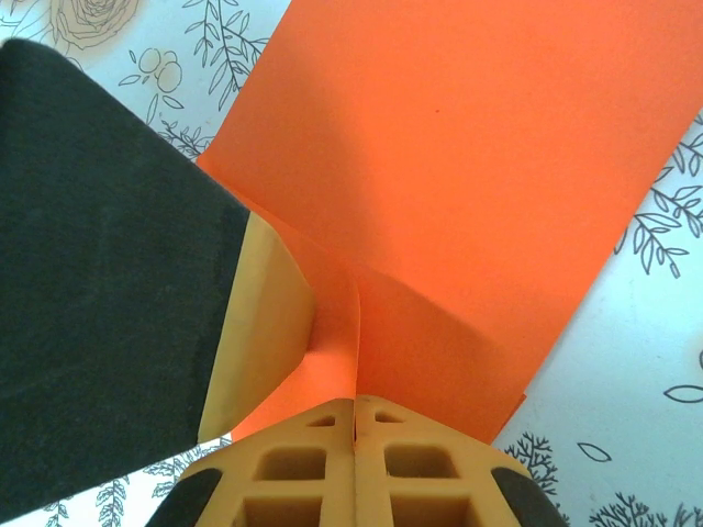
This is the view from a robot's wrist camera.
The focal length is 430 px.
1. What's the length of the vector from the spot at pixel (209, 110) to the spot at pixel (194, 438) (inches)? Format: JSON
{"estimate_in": 3.6}
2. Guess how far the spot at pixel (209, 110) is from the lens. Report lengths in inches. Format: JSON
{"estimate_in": 4.8}
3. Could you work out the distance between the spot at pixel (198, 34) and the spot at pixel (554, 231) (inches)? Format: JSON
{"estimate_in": 4.4}
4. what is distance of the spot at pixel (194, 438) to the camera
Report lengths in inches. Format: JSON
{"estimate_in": 2.5}
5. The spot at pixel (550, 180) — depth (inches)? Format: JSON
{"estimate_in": 3.5}
